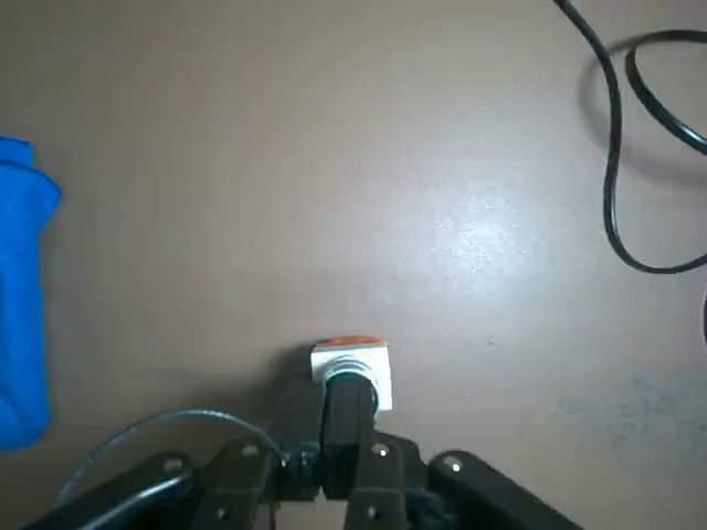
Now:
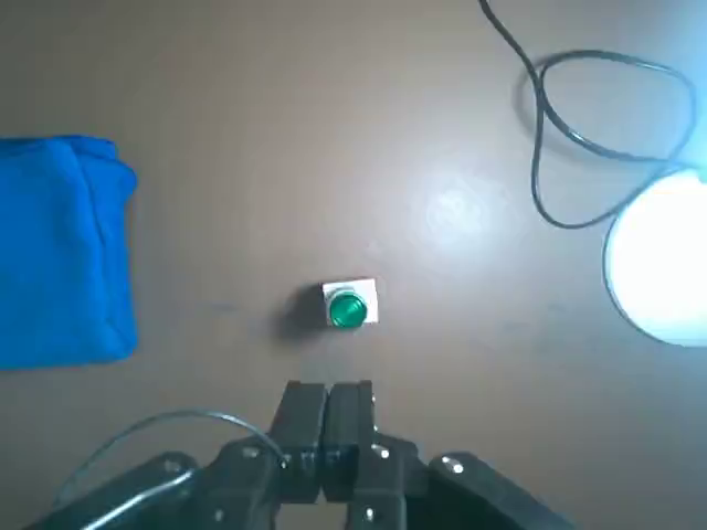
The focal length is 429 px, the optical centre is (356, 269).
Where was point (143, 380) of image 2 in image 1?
[56, 475]
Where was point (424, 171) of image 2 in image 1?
[455, 191]
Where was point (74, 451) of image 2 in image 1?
out of view
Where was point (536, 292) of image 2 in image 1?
[610, 360]
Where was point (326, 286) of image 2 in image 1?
[317, 355]
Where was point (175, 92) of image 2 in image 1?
[116, 79]
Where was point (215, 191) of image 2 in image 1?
[167, 214]
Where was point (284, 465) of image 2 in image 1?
on the gripper
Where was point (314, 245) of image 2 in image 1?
[300, 291]
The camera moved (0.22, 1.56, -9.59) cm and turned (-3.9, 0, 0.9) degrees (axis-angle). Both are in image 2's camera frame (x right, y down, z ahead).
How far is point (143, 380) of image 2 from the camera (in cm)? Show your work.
In image 1: (56, 475)
Lens distortion: small
With the camera's turn undone = (56, 475) rotated by (3.9, 0, -0.9) degrees = (68, 445)
Shift in x = 68 - 143 = -75 px
Pixels from centre = 68 - 356 = -288 px
Depth = (focal length · move right - pixels from centre · move ahead) / shift = (429 · 0.22 - (-288) · (-9.59)) / (-75) = (94.38 - 2761.92) / (-75) = -2667.54 / (-75) = 35.6 cm
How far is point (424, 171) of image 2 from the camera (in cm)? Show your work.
In image 1: (455, 191)
Lens distortion: small
With the camera's turn undone = (455, 191) rotated by (3.9, 0, -0.9) degrees = (455, 159)
Shift in x = 455 - 424 = 31 px
Pixels from centre = 455 - 356 = 99 px
Depth = (focal length · move right - pixels from centre · move ahead) / shift = (429 · 0.22 - 99 · (-9.59)) / 31 = (94.38 - (-949.41)) / 31 = 1043.79 / 31 = 33.7 cm
